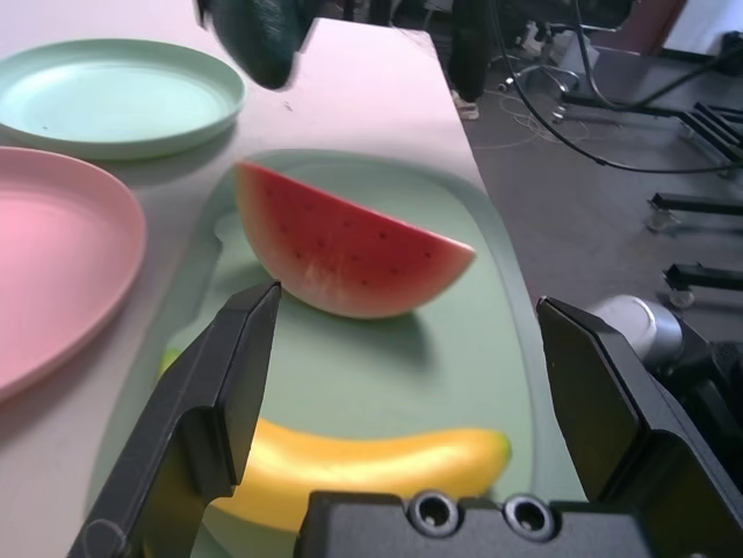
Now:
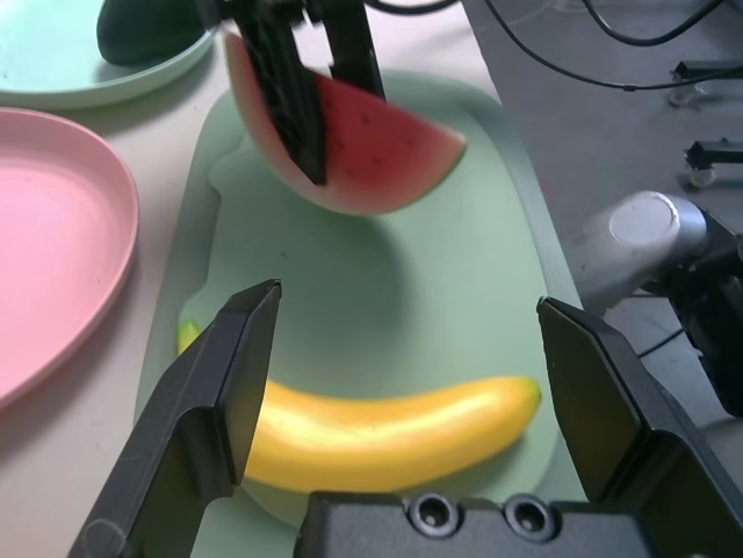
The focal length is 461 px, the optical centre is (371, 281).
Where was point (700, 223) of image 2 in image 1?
[676, 329]
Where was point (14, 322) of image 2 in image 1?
[1, 337]
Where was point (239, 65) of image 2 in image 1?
moved
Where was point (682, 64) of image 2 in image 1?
[657, 195]
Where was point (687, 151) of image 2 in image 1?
[666, 272]
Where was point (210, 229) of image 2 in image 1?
[208, 274]
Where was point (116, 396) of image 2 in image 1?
[88, 419]
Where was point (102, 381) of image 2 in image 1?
[76, 403]
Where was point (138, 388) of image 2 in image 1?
[112, 413]
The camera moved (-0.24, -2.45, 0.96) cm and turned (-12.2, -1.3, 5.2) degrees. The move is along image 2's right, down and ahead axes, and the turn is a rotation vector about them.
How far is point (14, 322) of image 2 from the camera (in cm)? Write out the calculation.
Same point in image 1: (1, 337)
Lens distortion: small
Corrected for the turn = (1, 337) rotated by (12.2, 1.3, -5.2) degrees = (24, 270)
Disparity in y = 270 - 322 = -52 px
Pixels from centre = 270 - 281 = -11 px
Depth = (focal length * move down - pixels from centre * move ahead) / disparity = (461 * (-2.45) - (-11) * 0.96) / (-52) = (-1129.45 - (-10.56)) / (-52) = -1118.89 / (-52) = 21.5 cm
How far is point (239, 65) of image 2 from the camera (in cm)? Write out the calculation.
Same point in image 1: it moved, so can't triangulate
Depth by eye: about 20.1 cm
